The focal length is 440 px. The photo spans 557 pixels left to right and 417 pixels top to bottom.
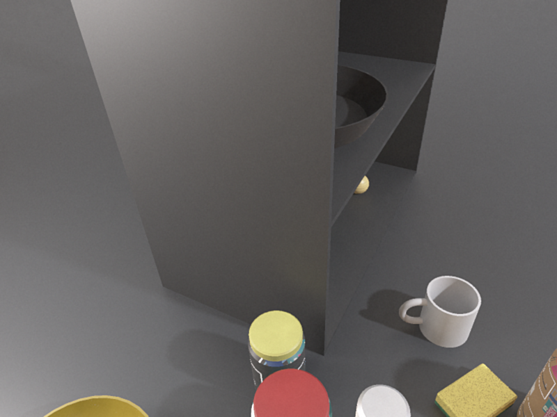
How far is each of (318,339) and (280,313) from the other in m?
0.098

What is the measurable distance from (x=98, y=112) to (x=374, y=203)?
893 millimetres

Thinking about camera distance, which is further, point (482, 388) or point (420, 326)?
point (420, 326)

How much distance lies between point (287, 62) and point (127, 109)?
23.8cm

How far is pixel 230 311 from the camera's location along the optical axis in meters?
0.697

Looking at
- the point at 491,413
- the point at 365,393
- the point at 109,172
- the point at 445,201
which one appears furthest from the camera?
the point at 109,172

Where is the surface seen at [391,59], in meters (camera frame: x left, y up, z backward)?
(-0.223, 0.294, -0.859)

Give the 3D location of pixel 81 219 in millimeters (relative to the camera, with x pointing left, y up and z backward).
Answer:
(414, -23, -917)

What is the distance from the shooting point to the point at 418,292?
2.376 ft

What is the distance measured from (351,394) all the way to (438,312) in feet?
0.543

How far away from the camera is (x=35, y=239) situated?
2.868 feet

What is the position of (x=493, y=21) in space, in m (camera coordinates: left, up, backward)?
(-0.894, 0.779, -1.810)

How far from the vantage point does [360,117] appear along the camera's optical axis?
2.194 feet

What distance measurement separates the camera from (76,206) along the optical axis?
0.952m

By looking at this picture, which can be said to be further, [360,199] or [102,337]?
[360,199]

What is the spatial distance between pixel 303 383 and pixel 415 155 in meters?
0.634

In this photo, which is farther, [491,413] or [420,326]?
[420,326]

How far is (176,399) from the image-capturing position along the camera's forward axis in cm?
60.0

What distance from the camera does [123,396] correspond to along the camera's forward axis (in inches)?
23.90

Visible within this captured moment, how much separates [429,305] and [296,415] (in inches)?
10.67

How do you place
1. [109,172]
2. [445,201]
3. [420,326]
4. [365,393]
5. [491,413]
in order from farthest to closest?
[109,172]
[445,201]
[420,326]
[491,413]
[365,393]

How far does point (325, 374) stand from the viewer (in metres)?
0.618

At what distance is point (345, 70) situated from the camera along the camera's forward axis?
2.375 feet
